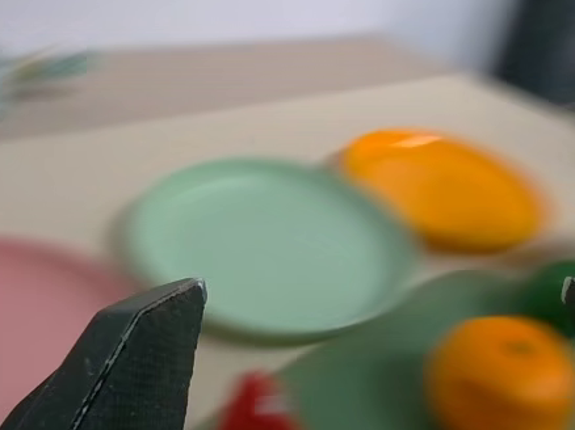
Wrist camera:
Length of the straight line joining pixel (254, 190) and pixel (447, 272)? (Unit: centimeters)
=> about 16.5 cm
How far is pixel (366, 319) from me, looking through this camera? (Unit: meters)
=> about 0.316 m
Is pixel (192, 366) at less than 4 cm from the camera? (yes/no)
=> no
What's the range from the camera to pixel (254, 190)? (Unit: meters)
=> about 0.426 m
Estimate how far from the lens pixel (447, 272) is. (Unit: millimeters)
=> about 373 mm
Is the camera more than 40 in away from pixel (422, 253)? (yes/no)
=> no
